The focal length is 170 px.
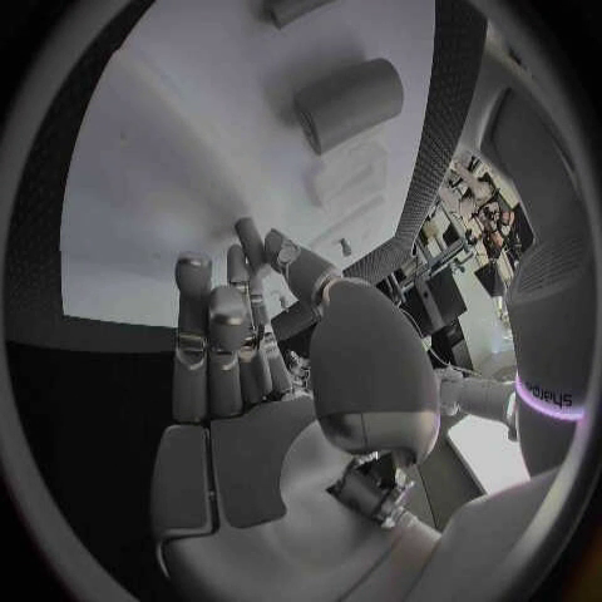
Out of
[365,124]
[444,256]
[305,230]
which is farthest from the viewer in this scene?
[444,256]

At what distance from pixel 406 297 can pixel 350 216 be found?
3.992ft

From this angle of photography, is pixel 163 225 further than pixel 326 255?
No

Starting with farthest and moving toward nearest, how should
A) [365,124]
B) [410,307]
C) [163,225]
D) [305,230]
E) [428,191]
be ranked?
[410,307] → [428,191] → [305,230] → [163,225] → [365,124]

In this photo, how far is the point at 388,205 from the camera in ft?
0.681

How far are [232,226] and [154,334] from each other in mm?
222

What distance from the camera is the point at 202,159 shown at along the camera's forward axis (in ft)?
0.270

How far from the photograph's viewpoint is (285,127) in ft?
0.289

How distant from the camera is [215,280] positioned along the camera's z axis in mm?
184

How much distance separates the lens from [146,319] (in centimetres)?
17.5

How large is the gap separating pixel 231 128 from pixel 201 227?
71 millimetres

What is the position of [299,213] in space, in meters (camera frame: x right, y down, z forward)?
(0.002, -0.070, 0.162)

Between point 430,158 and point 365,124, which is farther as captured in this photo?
point 430,158

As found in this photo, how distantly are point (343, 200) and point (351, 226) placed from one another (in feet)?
0.163

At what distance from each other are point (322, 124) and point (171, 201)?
0.105m

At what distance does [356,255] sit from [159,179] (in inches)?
12.27

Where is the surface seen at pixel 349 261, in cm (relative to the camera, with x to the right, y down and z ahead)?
(10.4, -6.1, 32.2)

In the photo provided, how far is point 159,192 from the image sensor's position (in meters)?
0.082

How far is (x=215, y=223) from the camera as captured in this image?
0.417 feet

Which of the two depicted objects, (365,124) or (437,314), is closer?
(365,124)

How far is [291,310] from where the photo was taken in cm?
44.8

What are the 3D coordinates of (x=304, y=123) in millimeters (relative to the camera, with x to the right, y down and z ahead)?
(4, -85, 80)

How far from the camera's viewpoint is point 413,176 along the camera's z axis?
179 mm
